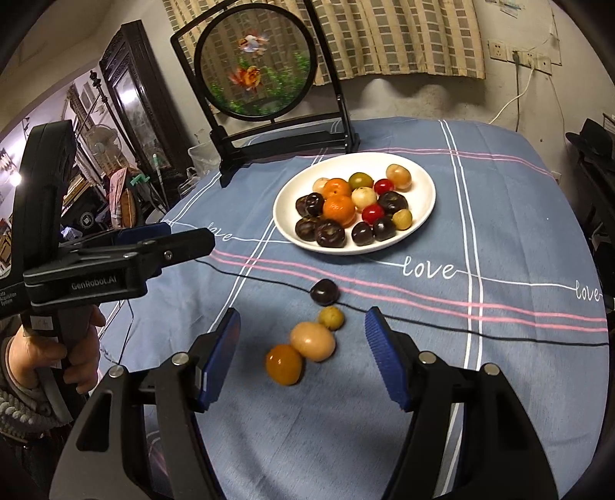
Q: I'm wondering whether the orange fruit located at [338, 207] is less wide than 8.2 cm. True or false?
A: True.
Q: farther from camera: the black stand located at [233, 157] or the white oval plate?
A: black stand
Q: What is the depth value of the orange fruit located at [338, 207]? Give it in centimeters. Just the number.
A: 32.0
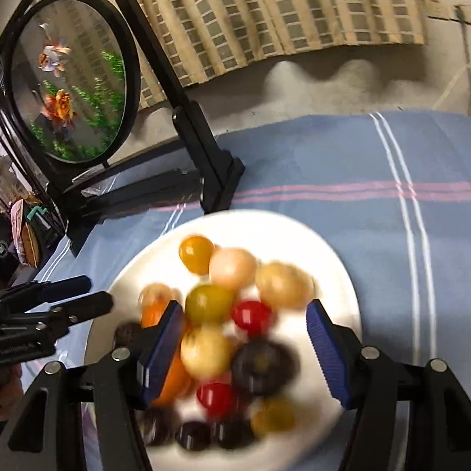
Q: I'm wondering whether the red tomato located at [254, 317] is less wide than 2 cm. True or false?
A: False.
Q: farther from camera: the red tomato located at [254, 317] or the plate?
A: plate
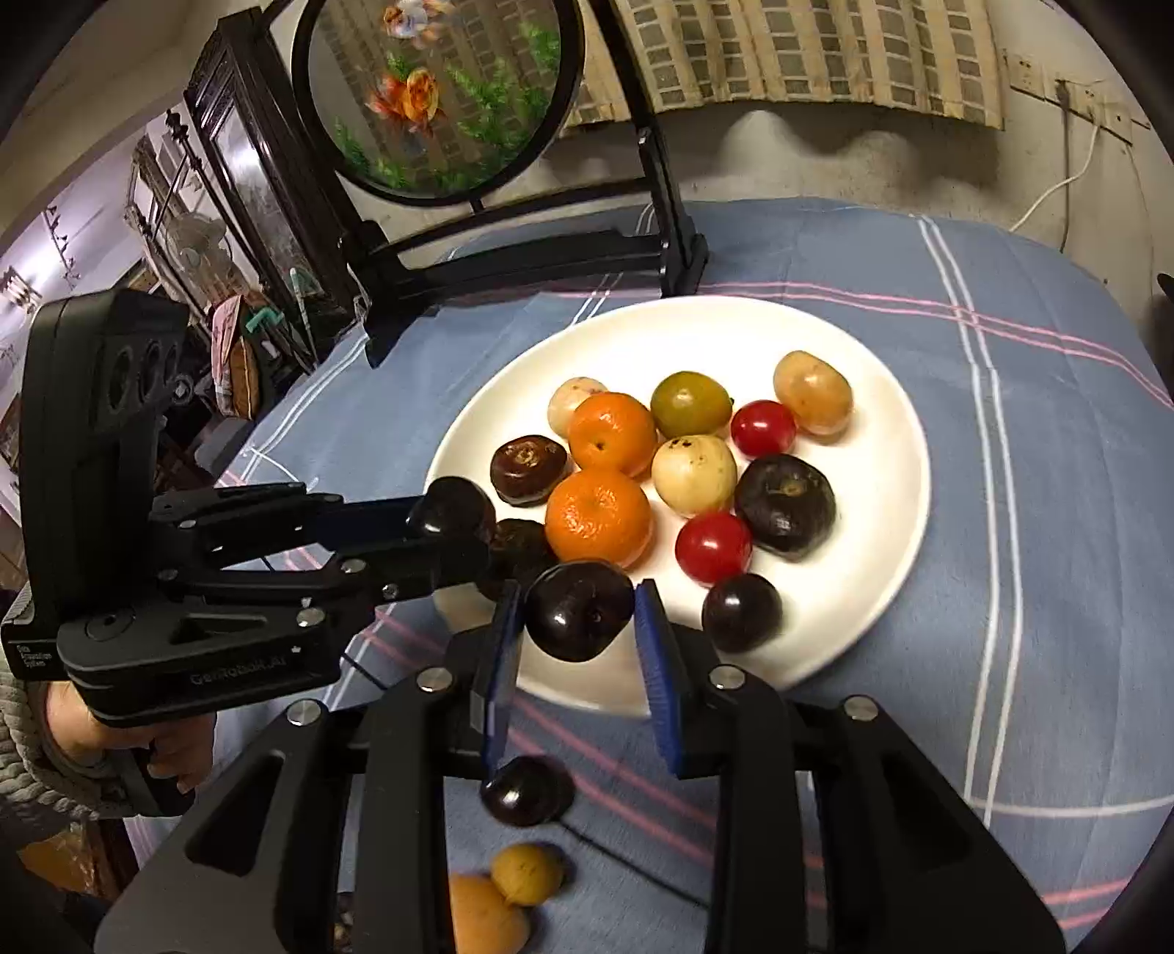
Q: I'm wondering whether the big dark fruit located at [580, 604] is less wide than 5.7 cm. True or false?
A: True.
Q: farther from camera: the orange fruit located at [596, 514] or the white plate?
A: white plate
